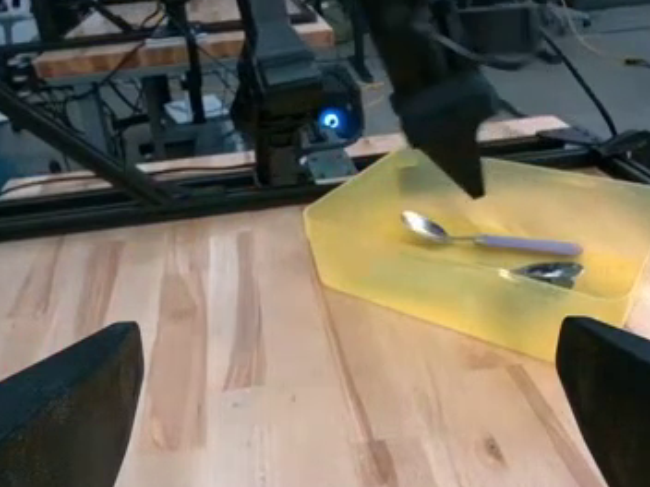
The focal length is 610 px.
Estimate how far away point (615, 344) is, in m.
0.09
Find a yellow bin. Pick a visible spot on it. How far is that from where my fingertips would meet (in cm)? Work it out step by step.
Where the fingertips would meet: pixel (367, 356), depth ~ 10.9 cm
Yellow bin: pixel (447, 283), depth ~ 43.6 cm
Ahead = object depth - fingertip depth = 43.6 - 10.9 = 32.7 cm
Right of the fingertips ~ 8.9 cm
Down from the fingertips ~ 0.3 cm
Distance = sqrt(ahead**2 + right**2 + down**2) = sqrt(32.7**2 + 8.9**2 + 0.3**2) = 33.9 cm
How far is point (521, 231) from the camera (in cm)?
57.3
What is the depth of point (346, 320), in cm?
48.2
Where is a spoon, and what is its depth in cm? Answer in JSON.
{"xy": [418, 224], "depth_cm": 57.0}
